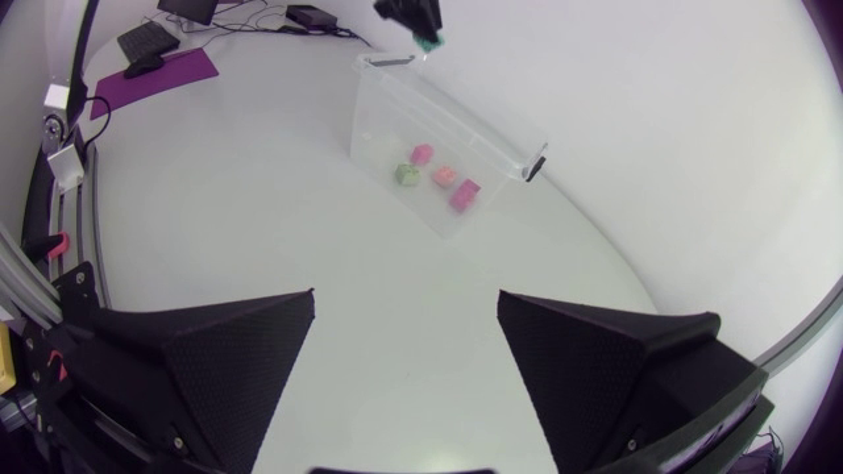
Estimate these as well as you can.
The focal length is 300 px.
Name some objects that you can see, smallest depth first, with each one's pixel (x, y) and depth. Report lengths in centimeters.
clear plastic bin: [480, 145]; 34.4 cm
pink cube: [468, 190]; 39.0 cm
pink cube: [444, 177]; 40.3 cm
pink cube: [422, 154]; 40.5 cm
green cube: [407, 175]; 44.1 cm

